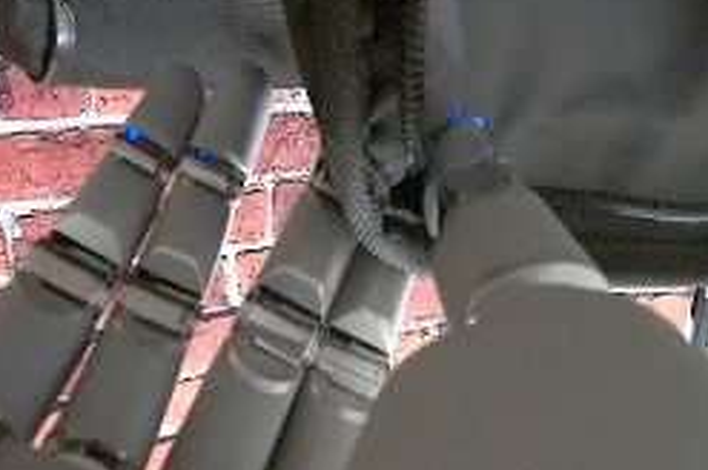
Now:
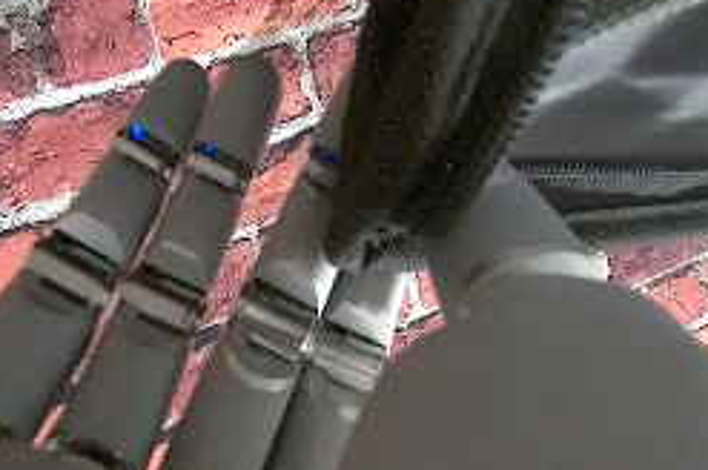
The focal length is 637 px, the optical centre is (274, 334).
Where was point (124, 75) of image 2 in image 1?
[61, 120]
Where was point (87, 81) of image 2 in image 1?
[29, 119]
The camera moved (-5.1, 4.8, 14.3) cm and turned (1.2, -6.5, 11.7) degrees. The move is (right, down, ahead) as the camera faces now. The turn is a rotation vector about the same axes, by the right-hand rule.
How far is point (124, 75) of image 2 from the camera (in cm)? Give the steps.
Same point in image 1: (61, 120)
Lens distortion: small, but non-square pixels can throw off triangulation
Depth ≈ 50.5 cm
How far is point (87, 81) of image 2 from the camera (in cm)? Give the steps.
Same point in image 1: (29, 119)
Lens distortion: small, but non-square pixels can throw off triangulation
Depth ≈ 49.0 cm
